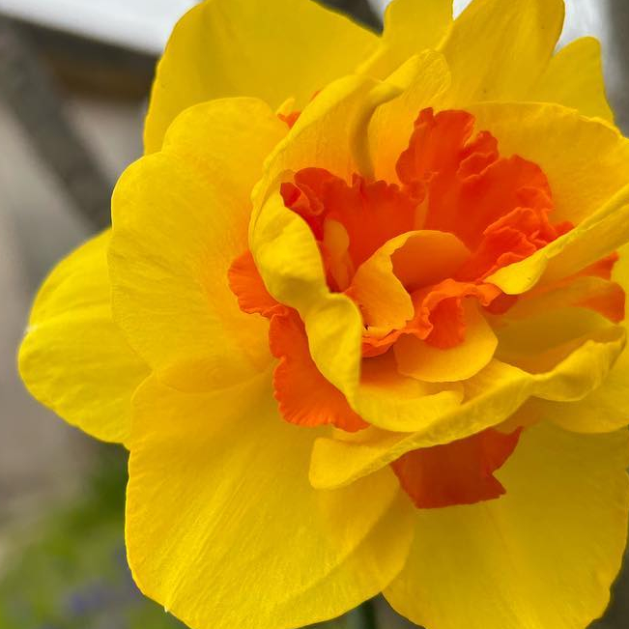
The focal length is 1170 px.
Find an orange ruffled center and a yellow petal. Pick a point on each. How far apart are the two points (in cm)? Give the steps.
Orange ruffled center: at (417, 285), depth ~ 14.1 cm
Yellow petal: at (471, 410), depth ~ 13.3 cm
Offset in the image plane ~ 1.6 cm
Depth offset = 14.1 - 13.3 = 0.8 cm
Total distance = sqrt(offset in the image plane**2 + depth offset**2) = sqrt(1.6**2 + 0.8**2) = 1.8 cm
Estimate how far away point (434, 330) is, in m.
0.14
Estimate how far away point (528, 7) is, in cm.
14.4
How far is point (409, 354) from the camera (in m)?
0.14
